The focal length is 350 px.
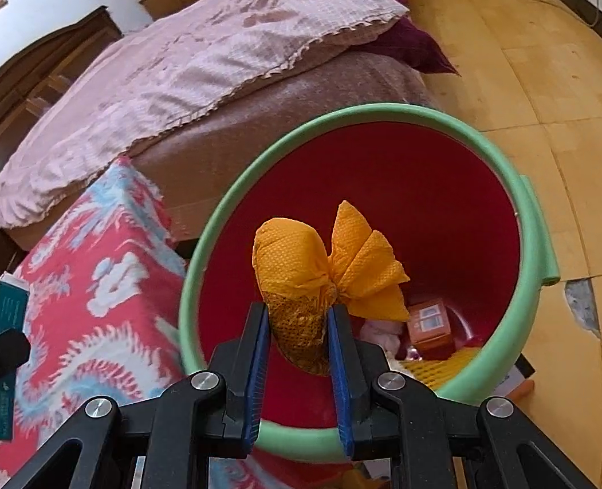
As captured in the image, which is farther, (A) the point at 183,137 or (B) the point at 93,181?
(B) the point at 93,181

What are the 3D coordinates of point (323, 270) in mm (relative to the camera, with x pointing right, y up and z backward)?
(8, -9, -127)

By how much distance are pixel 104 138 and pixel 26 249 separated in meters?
1.08

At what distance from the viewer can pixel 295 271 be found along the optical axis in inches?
4.77

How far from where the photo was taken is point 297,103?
561 millimetres

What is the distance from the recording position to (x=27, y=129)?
1.62 meters

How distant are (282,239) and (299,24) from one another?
52.8 cm

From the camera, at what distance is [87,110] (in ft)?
4.37

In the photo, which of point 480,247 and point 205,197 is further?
point 205,197

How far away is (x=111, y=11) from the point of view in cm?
227.6

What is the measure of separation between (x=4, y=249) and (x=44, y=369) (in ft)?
5.47

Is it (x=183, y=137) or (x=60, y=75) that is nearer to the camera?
(x=183, y=137)

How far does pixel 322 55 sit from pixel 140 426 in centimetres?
56.9

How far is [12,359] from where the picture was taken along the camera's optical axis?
12.1 centimetres

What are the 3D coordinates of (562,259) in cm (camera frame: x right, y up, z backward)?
(55.0, -4.0, -59.9)

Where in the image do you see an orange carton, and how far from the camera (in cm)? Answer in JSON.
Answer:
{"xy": [429, 316], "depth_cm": 35.1}

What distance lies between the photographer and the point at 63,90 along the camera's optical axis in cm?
182.4

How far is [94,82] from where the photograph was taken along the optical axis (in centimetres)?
161.4
